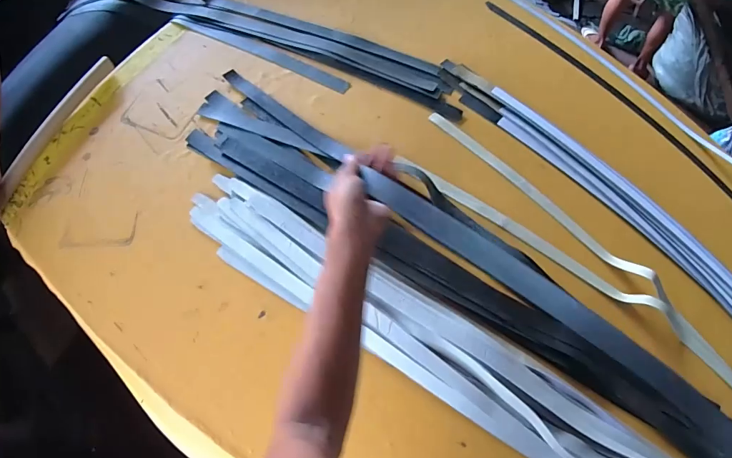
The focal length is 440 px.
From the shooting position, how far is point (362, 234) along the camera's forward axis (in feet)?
1.622

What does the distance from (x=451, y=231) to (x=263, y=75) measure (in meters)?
0.536

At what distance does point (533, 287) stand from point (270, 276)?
38.7cm

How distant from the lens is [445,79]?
32.90 inches

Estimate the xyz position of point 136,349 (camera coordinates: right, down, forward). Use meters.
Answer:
(-0.363, 0.169, 0.599)

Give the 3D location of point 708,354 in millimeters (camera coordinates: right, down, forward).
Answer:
(660, 217, 633)

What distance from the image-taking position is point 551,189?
2.494ft

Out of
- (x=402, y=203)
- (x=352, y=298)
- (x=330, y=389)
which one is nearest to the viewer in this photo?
(x=330, y=389)

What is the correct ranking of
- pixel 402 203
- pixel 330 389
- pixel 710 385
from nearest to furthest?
pixel 330 389 → pixel 402 203 → pixel 710 385

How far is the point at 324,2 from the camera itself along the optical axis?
0.914m

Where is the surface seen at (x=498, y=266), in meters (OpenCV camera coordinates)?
(0.144, 0.039, 0.466)

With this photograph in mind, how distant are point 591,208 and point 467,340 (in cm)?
37.0

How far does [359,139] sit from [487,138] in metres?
0.238

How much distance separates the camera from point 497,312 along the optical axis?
0.653m

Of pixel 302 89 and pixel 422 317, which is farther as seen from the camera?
pixel 302 89

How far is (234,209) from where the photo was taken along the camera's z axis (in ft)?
2.284

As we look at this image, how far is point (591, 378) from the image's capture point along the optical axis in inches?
23.65

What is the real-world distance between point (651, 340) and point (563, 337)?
0.189 metres

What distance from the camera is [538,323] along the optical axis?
64.7 centimetres

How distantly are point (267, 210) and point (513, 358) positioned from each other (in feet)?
1.464

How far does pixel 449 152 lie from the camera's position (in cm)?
77.9

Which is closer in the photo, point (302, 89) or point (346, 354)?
point (346, 354)
